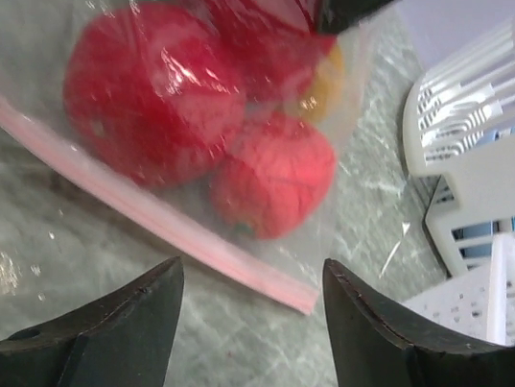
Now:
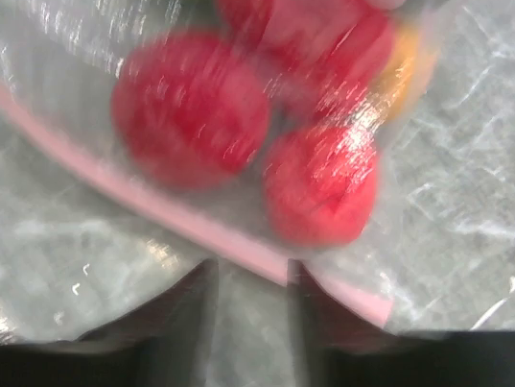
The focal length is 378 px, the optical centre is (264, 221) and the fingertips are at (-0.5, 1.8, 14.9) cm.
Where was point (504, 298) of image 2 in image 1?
[400, 239]
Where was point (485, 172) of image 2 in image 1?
[376, 140]
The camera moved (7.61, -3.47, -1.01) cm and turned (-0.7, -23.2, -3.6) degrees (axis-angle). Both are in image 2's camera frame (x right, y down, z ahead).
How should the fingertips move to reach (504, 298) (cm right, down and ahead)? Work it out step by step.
Same point in image 1: (400, 239)
Lens distortion: small
Without the rotation = (400, 239) rotated by (0.7, 23.2, 3.6) degrees = (614, 255)
Shift in x = 614 - 504 = 110 px
Pixels from centre = 614 - 264 = 350 px
Depth = (focal length × move right - pixels from centre × move ahead) / shift = (378 × 7.61 - 350 × (-1.01)) / 110 = (2876.58 - (-353.5)) / 110 = 3230.08 / 110 = 29.4 cm
Right of the camera ≈ 18.9 cm
Down from the camera ≈ 6.0 cm
Offset = (right, down, depth) - fingertips = (18.9, 6.0, 29.4) - (-0.5, 1.8, 14.9) = (19.4, 4.2, 14.5) cm
Between the fingers? no
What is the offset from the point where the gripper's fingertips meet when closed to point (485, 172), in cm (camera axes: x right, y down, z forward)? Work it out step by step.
Same point in image 1: (376, 140)
Lens distortion: small
Without the rotation = (376, 140) rotated by (0.7, 23.2, 3.6) degrees = (586, 129)
Shift in x = 586 - 485 = 101 px
Pixels from centre = 586 - 264 = 322 px
Depth = (focal length × move right - pixels from centre × move ahead) / shift = (378 × 7.61 - 322 × (-1.01)) / 101 = (2876.58 - (-325.22)) / 101 = 3201.8 / 101 = 31.7 cm
Right of the camera ≈ 18.8 cm
Down from the camera ≈ -4.2 cm
Offset = (right, down, depth) - fingertips = (18.8, -4.2, 31.7) - (-0.5, 1.8, 14.9) = (19.3, -6.0, 16.8) cm
Between the fingers? no
